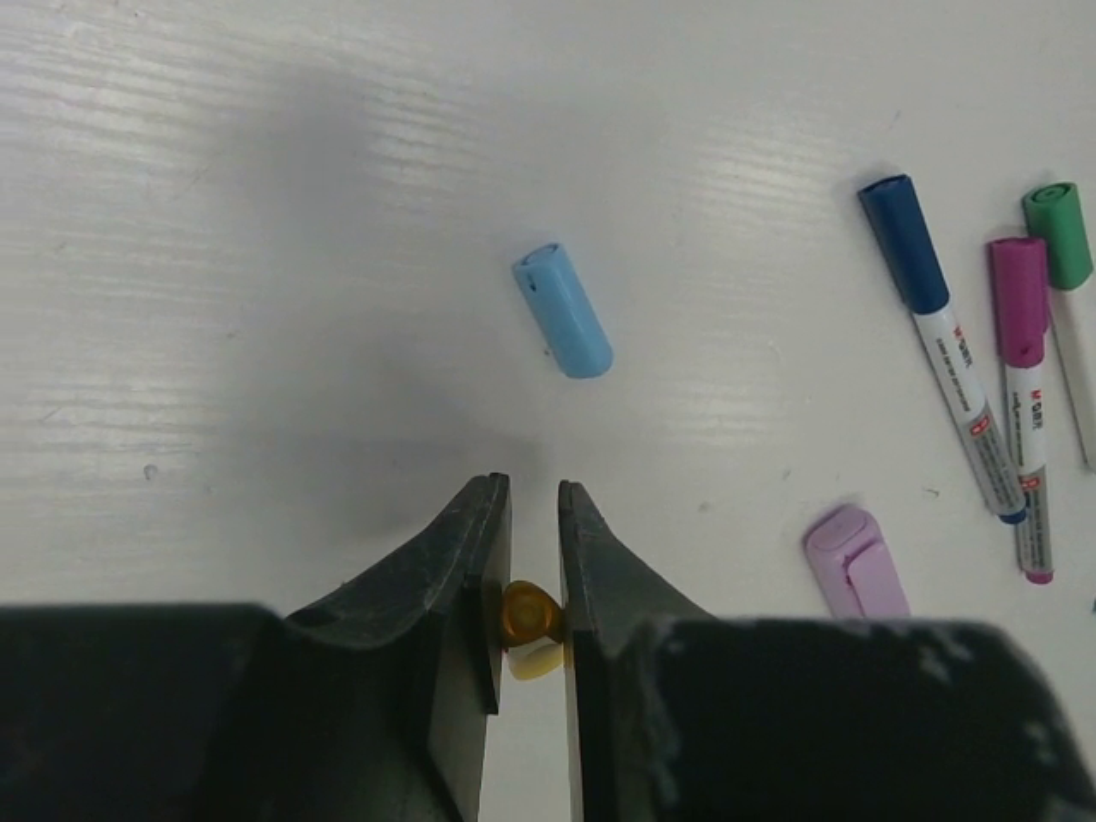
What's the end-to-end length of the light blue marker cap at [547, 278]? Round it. It's 3 centimeters long.
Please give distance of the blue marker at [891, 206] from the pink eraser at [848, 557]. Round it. My estimate is 10 centimeters.
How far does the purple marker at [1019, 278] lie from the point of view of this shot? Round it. 19 centimeters from the camera.
